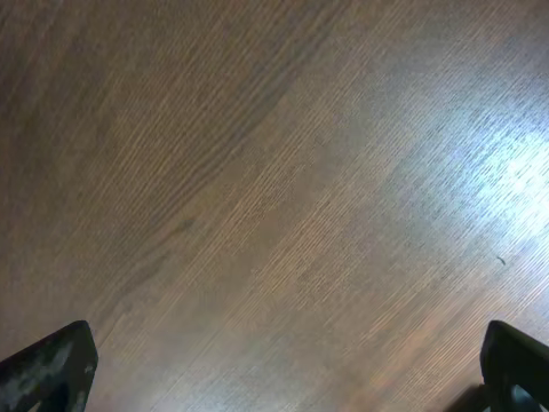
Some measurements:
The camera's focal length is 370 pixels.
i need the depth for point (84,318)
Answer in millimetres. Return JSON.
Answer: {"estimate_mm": 321}
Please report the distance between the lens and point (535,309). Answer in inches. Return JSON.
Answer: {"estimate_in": 12.7}
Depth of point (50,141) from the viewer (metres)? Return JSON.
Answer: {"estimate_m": 0.274}
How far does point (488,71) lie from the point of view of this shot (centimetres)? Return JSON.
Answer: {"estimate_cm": 25.9}
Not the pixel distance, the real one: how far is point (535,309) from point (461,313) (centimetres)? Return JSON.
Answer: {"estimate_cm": 7.0}
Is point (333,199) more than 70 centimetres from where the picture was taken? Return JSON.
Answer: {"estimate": false}
